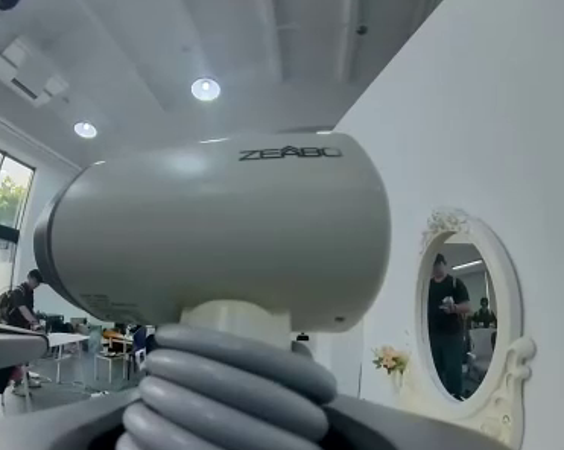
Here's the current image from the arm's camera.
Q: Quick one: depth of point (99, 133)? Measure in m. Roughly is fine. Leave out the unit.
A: 4.1
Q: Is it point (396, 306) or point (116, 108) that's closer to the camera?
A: point (396, 306)
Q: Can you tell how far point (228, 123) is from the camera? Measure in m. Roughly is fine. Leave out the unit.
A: 4.9
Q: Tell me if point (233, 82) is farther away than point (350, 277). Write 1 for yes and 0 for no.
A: 1
